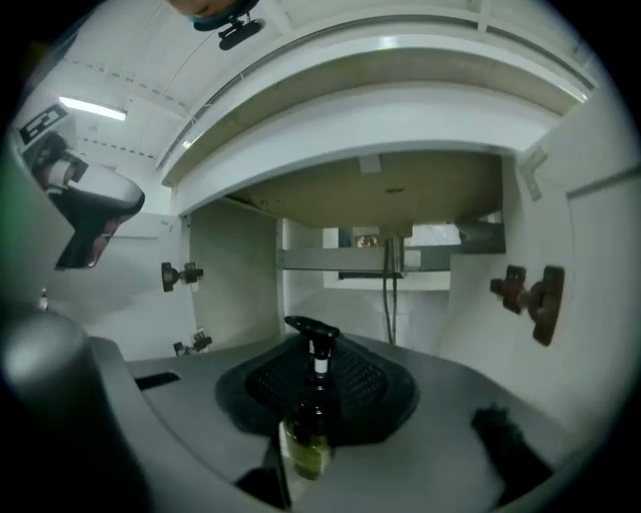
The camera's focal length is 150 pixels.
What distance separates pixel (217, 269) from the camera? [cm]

36.9 centimetres

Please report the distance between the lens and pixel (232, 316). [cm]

40.8 centimetres

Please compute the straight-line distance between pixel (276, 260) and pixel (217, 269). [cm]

28.0 centimetres

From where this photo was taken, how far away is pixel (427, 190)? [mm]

178 millimetres

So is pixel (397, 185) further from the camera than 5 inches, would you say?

Yes

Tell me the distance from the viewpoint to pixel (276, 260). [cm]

63.3 centimetres

